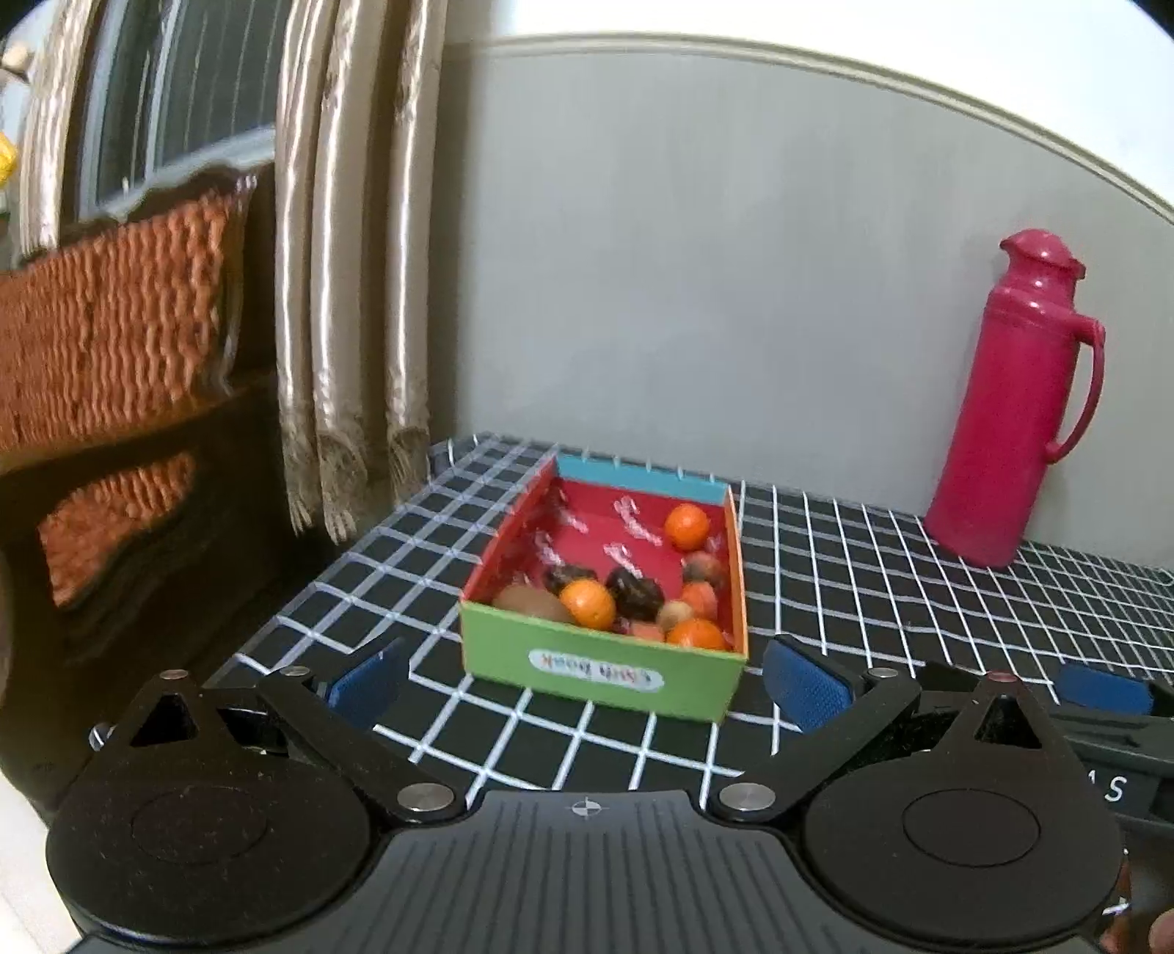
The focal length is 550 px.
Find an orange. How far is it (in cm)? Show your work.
Location: (687, 528)
Edges: (671, 511), (704, 543)
Size in pixels = √((704 - 671)² + (543 - 511)²) = 46 px
True size ≈ 4.1 cm
Distance from the camera = focal length × true size / size in pixels = 550 × 4.1 / 46 = 49.0 cm
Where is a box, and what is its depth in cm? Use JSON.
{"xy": [596, 514], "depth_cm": 52.0}
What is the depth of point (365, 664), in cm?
10.5
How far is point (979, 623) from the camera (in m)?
0.407
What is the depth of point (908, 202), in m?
0.484
